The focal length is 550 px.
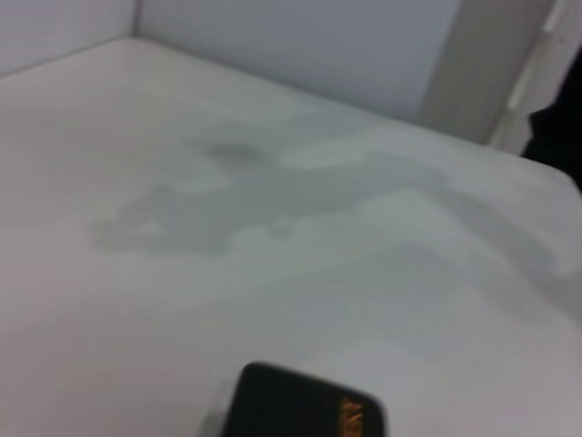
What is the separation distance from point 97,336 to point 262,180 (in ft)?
0.729

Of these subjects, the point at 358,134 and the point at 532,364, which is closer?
the point at 532,364

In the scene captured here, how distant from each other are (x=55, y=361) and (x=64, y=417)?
32mm

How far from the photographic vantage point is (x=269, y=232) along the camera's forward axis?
39.4 cm

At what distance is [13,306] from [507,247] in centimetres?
36.7

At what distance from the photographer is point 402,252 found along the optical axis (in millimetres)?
412

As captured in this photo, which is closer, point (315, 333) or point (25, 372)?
point (25, 372)

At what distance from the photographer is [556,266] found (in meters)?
0.451

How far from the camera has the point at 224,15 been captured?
2.344ft

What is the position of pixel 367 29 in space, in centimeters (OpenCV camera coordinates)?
(10.2, -23.5, 68.4)

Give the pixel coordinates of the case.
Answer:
[304, 404]

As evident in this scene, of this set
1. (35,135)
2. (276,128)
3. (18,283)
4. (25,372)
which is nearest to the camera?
(25,372)

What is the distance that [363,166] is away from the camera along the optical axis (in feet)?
1.780

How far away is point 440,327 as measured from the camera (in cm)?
34.4

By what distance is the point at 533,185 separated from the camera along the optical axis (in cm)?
60.2

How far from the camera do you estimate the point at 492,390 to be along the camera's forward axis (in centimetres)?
30.5

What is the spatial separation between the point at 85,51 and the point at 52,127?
0.769 ft

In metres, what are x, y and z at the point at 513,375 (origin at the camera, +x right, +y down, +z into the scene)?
(0.131, 0.089, 0.320)
